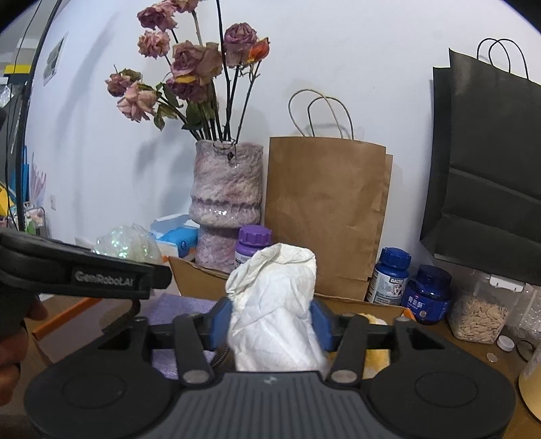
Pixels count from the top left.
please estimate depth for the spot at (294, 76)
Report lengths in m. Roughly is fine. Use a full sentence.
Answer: The distance from the camera to the spot at (294, 76) is 0.42 meters.
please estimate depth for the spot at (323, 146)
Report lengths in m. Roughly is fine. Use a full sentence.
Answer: The distance from the camera to the spot at (323, 146) is 0.37 meters.
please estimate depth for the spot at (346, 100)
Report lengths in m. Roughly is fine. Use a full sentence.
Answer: The distance from the camera to the spot at (346, 100) is 0.39 meters.
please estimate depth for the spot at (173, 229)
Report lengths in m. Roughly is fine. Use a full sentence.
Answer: The distance from the camera to the spot at (173, 229) is 0.49 meters.
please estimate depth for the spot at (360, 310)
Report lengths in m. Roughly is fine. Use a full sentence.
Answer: The distance from the camera to the spot at (360, 310) is 0.29 meters.
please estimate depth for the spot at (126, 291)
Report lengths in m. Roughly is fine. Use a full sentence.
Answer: The distance from the camera to the spot at (126, 291) is 0.12 meters.
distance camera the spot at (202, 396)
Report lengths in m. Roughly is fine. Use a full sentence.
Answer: Along the camera's viewing axis, the spot at (202, 396) is 0.05 meters out.
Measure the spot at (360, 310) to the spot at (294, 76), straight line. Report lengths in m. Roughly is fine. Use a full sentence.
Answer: The segment joining the spot at (360, 310) and the spot at (294, 76) has a length of 0.44 meters.
